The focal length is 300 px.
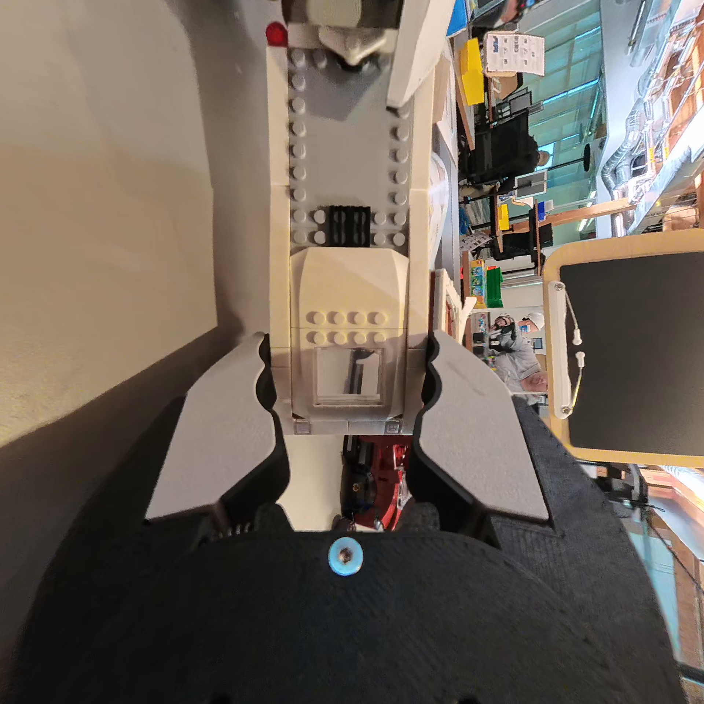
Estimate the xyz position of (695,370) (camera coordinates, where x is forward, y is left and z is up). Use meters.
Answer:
(0.416, -0.483, -0.027)

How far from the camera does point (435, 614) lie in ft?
0.14

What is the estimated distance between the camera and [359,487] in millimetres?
208

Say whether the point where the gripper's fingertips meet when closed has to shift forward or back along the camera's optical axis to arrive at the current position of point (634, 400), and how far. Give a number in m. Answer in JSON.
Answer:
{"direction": "forward", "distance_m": 0.286}

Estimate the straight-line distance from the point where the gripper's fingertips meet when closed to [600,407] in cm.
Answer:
48.5

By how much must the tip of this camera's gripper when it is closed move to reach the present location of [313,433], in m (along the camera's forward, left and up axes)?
(-0.021, 0.015, -0.043)

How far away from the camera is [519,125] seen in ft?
10.44

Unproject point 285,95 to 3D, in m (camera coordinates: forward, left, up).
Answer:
(0.111, 0.025, 0.096)

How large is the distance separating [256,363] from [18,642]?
0.09 metres

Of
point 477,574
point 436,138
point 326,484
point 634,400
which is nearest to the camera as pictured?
point 477,574

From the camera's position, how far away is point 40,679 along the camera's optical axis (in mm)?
41

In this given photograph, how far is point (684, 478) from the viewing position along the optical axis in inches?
154.23

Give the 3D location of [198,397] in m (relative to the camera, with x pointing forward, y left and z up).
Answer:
(0.089, 0.046, -0.014)

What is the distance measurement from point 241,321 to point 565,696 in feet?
0.48

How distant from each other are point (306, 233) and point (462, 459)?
0.10m

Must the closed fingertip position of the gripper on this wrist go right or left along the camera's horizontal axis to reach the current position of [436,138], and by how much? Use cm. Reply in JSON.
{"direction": "right", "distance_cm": 14.1}

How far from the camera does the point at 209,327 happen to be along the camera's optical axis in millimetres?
128

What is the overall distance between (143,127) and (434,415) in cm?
14.4

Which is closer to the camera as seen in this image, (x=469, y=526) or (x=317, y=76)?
(x=469, y=526)

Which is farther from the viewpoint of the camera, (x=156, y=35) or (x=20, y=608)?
(x=156, y=35)

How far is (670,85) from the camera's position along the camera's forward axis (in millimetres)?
4443

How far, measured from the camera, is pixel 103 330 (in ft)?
0.32

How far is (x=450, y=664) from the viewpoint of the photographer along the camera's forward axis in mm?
39

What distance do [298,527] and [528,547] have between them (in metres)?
0.15

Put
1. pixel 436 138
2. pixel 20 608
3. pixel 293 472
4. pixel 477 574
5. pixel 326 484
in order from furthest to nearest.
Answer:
pixel 436 138, pixel 326 484, pixel 293 472, pixel 20 608, pixel 477 574

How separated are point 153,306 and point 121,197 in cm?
3.8

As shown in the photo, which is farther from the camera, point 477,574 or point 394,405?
point 394,405
